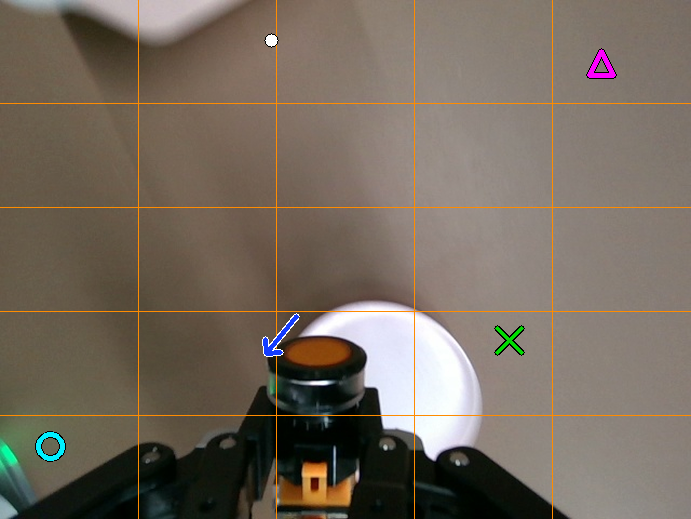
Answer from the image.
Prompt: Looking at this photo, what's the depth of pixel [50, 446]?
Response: 47.2cm

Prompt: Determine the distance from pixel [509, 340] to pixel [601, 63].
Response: 25.5cm

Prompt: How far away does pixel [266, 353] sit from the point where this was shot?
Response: 42.5cm

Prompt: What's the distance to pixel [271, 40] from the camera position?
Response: 38.5cm

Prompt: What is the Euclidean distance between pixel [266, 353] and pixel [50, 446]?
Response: 28.6cm

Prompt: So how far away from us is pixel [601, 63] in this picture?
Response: 35.3cm

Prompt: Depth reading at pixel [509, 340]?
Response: 39.3cm

